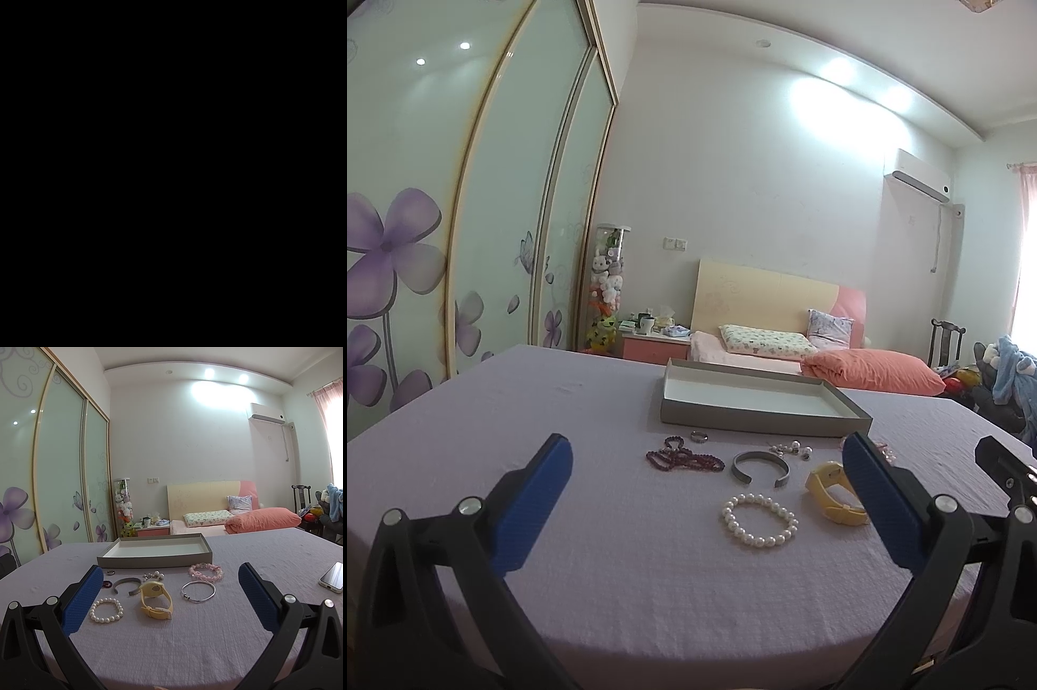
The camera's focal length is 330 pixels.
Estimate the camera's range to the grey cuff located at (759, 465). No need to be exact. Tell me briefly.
About 36 centimeters from the camera.

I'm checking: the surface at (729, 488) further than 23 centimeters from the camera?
Yes.

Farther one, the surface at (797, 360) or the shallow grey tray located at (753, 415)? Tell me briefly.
Farther: the surface at (797, 360)

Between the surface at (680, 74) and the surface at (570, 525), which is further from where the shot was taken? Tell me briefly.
It would be the surface at (680, 74).

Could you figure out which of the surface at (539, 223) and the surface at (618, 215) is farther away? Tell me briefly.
The surface at (618, 215) is deeper.

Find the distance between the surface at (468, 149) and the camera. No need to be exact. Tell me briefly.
Its depth is about 66 centimeters.

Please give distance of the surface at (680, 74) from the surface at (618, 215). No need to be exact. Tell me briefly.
That's roughly 141 centimeters.

